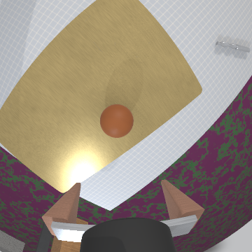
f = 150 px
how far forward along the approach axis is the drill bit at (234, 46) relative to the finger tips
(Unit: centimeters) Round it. About 15 centimeters
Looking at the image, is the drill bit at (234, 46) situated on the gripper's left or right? Right
